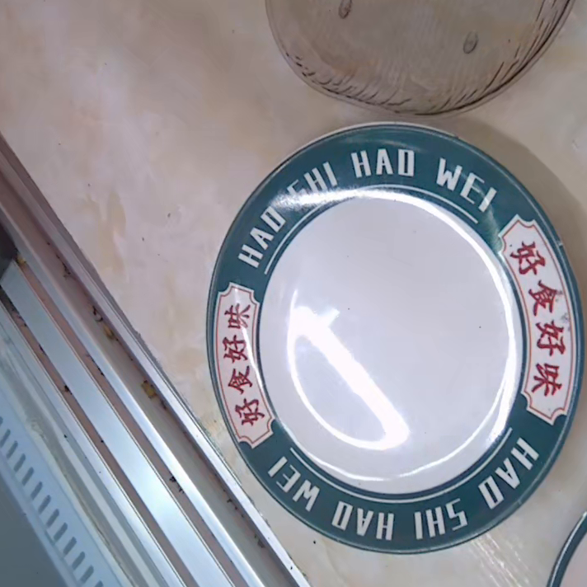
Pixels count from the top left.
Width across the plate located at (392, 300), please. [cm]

18.0 cm, roughly.

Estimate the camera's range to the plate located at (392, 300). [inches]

Maybe 10.5 in.

